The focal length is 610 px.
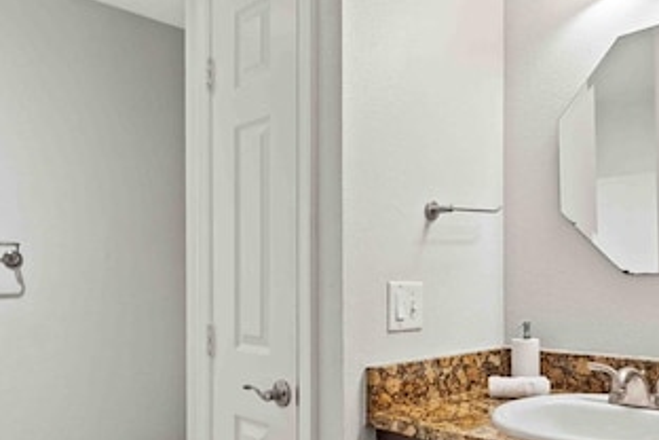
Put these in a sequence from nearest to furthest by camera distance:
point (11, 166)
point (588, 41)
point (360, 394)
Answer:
1. point (360, 394)
2. point (588, 41)
3. point (11, 166)

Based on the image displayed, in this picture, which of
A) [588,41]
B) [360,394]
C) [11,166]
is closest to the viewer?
[360,394]

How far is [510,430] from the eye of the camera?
3.64 ft

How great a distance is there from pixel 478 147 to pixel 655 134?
1.56 feet

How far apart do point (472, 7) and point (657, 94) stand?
58cm

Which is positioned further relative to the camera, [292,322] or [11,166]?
[11,166]

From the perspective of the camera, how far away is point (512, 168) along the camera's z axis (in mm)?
1799

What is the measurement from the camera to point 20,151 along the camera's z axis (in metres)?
2.63

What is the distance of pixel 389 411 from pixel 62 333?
68.7 inches

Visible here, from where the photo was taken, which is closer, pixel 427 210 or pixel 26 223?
pixel 427 210

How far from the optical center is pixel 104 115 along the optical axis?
2846mm

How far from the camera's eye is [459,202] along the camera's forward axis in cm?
167

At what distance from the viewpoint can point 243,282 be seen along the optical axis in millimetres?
1721

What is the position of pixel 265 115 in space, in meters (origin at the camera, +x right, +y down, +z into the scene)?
(-0.15, -0.26, 1.68)

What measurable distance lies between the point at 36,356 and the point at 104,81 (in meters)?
1.17

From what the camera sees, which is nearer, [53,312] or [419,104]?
[419,104]

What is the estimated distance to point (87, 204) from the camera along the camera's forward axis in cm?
276

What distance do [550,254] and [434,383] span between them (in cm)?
52

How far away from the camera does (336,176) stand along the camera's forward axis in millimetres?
1421

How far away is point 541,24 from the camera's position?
1771 mm

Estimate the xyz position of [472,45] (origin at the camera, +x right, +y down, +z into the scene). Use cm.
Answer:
(41, -49, 177)

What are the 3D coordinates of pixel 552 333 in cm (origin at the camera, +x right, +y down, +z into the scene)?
(63, 32, 163)

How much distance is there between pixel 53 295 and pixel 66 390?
15.3 inches
